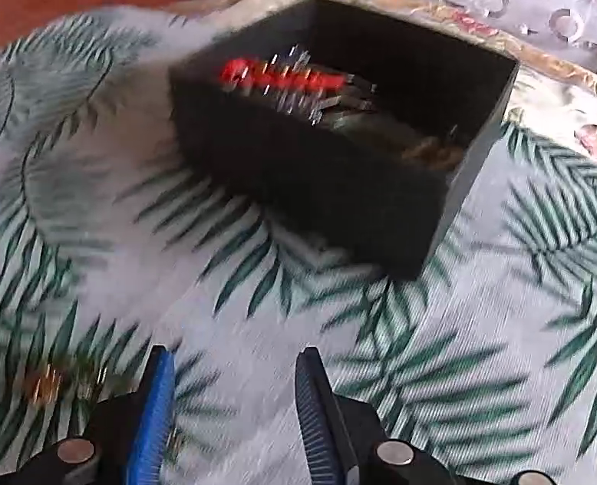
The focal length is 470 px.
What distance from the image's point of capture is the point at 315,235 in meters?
0.20

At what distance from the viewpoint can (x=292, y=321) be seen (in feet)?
0.57

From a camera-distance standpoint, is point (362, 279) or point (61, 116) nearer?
point (362, 279)

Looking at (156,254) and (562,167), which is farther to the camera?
(562,167)

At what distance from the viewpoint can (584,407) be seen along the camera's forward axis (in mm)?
152

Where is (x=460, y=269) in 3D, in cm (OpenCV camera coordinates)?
(7.0, 1.1, 19.6)

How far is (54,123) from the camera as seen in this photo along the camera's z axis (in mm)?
257

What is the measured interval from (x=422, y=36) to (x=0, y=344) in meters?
0.26

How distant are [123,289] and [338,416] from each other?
117 mm

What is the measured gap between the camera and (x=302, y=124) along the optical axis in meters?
0.17

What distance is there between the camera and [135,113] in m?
0.26

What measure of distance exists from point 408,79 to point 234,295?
16.0 centimetres

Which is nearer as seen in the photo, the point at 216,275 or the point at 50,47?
the point at 216,275

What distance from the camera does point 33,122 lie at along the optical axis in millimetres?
257

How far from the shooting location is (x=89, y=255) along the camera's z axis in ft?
0.62

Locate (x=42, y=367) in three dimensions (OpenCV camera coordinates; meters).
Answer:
(-0.093, 0.046, 0.151)

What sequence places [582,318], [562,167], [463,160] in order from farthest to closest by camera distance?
[562,167] > [582,318] > [463,160]

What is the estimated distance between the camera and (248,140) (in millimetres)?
187

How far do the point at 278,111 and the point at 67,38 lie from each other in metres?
0.29

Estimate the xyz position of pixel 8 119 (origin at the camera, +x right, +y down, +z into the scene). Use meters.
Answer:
(-0.188, -0.083, 0.261)

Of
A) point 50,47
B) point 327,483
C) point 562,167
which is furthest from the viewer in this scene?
point 50,47

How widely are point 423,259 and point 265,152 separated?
0.244 ft

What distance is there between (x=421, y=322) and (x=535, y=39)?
78.38 inches
